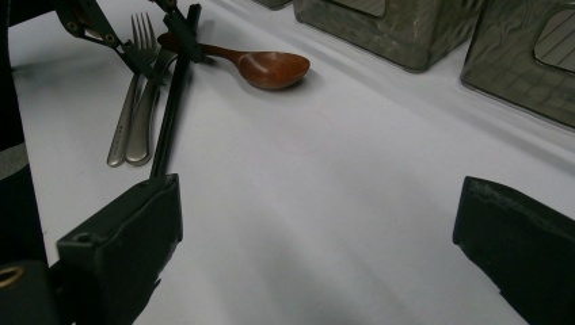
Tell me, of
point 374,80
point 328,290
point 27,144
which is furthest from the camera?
point 27,144

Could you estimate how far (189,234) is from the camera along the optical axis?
164 mm

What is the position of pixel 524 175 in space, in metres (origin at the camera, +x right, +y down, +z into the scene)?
(0.122, 0.007, 0.150)

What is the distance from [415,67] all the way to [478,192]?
0.528 feet

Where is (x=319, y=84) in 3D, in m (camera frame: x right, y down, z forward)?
(0.025, -0.060, 0.226)

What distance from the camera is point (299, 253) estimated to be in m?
0.147

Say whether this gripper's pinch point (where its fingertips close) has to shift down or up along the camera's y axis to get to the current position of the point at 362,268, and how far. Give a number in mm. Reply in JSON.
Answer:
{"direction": "down", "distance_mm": 43}

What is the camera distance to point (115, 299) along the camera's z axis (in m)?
0.059

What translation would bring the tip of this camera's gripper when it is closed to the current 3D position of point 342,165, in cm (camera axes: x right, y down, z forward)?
(2.4, -0.4, 6.2)

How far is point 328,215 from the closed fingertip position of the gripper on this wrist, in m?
0.051

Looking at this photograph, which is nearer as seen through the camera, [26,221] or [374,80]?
[374,80]

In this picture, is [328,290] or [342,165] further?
[342,165]

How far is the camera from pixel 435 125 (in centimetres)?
18.1

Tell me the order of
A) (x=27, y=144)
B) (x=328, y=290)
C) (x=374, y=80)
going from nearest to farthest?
1. (x=328, y=290)
2. (x=374, y=80)
3. (x=27, y=144)

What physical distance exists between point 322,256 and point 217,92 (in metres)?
0.161

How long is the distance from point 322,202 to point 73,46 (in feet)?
1.224

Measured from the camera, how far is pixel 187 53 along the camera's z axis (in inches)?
9.95

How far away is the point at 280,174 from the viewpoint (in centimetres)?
17.9

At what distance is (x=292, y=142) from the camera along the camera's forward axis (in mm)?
193

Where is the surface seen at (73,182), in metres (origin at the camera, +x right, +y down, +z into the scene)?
(-0.151, 0.014, 0.207)

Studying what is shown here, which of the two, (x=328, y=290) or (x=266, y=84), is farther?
(x=266, y=84)

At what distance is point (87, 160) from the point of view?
21.9 centimetres

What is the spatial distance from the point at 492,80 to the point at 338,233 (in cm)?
13.8

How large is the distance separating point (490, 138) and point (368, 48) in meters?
0.116

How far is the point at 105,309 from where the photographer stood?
5.7cm

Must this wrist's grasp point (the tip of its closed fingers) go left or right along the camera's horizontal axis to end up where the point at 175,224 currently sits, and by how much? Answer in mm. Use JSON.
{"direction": "left", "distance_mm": 40}

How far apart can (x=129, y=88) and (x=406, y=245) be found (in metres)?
0.256
